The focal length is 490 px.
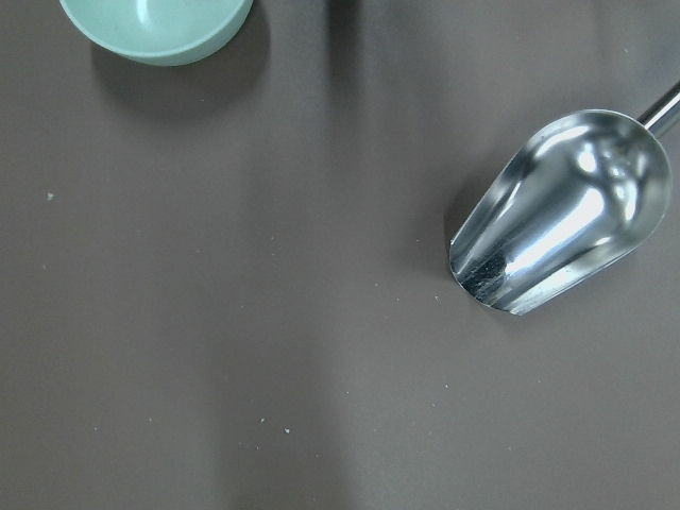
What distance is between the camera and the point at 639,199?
1.040 ft

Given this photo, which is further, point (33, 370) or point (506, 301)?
point (33, 370)

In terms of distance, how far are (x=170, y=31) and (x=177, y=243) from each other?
0.16 metres

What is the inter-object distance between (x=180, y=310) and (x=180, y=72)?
177mm

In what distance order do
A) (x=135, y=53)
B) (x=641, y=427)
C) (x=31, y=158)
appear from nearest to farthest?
1. (x=135, y=53)
2. (x=641, y=427)
3. (x=31, y=158)

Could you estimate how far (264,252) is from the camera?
0.36 metres

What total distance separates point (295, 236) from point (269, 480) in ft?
0.58

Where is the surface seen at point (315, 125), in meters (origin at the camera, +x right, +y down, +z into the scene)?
(-0.019, -0.094, 0.361)

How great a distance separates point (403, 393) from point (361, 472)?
63 mm

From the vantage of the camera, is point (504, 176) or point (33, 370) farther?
point (33, 370)

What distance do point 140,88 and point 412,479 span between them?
0.35 metres

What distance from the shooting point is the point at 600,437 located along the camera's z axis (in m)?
0.34

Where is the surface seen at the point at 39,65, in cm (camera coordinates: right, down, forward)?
(-23.0, -14.3, 37.3)

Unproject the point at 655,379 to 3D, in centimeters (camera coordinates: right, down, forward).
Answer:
(21.9, 8.8, 34.2)

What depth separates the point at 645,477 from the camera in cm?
33.9

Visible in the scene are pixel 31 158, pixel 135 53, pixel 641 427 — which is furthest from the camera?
pixel 31 158

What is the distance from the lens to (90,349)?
360mm

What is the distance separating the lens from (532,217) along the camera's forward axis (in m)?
0.33

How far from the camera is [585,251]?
324 millimetres

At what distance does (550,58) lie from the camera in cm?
35.6

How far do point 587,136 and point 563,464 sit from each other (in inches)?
8.87

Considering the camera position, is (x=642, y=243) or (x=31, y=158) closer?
(x=642, y=243)

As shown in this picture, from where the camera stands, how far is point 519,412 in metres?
0.34
